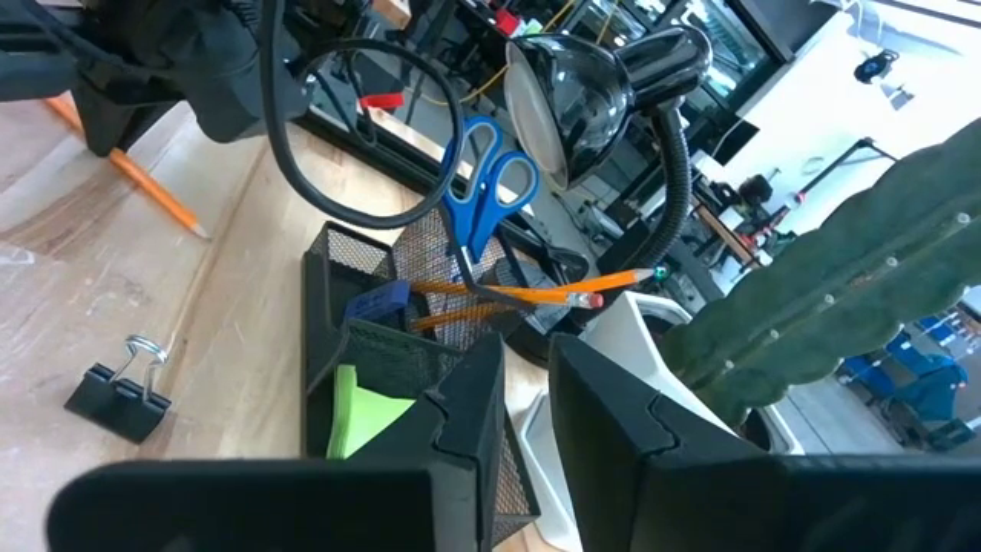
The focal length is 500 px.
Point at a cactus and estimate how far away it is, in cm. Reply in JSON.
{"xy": [859, 261], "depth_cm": 25.0}
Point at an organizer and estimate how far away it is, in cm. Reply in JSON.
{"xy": [402, 341], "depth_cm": 28.3}
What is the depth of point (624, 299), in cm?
31.9
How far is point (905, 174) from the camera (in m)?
0.250
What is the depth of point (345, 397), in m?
0.258
